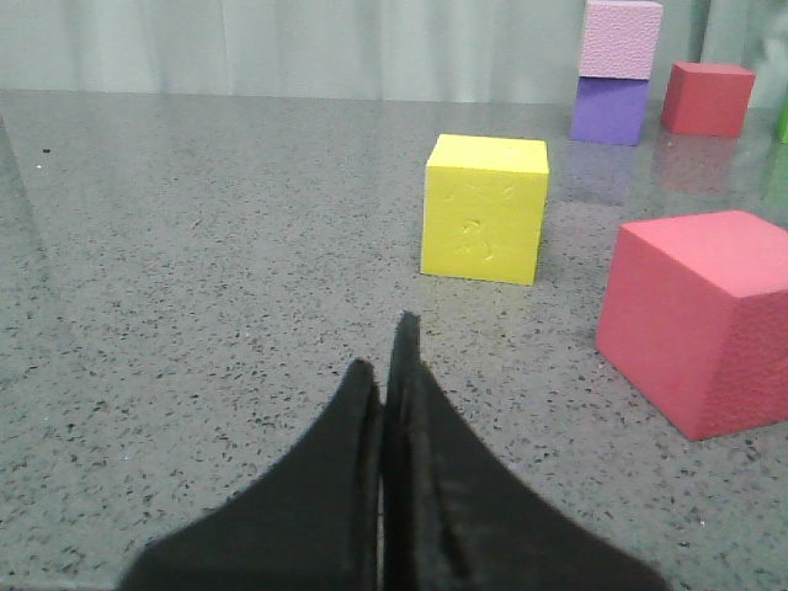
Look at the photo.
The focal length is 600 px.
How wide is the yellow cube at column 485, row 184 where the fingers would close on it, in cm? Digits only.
6.0
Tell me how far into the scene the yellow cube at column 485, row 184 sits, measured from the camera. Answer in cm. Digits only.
29.7
